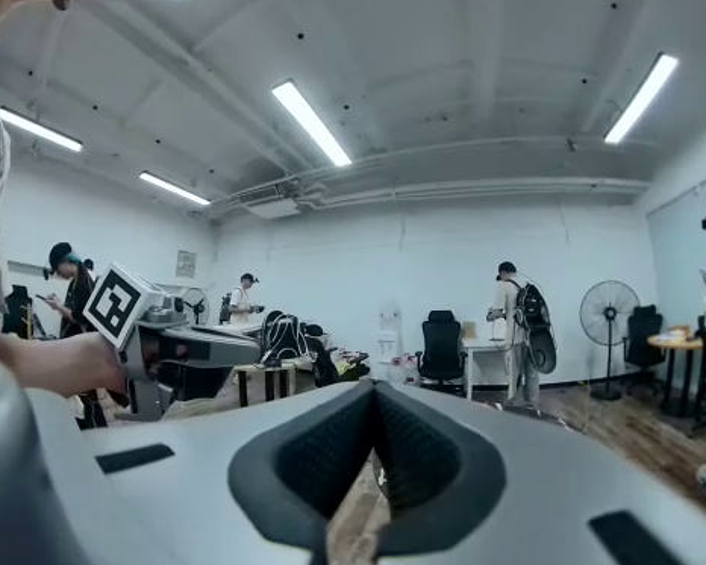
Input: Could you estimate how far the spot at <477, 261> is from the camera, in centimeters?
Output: about 283.2 centimeters
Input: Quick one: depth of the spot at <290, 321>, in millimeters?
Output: about 1869 millimeters
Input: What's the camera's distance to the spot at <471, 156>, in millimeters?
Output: about 2884 millimeters
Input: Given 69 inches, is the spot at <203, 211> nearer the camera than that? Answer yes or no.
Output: no
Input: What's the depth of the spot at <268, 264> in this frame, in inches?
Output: about 163.4 inches
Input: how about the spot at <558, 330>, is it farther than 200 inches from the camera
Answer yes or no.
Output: no
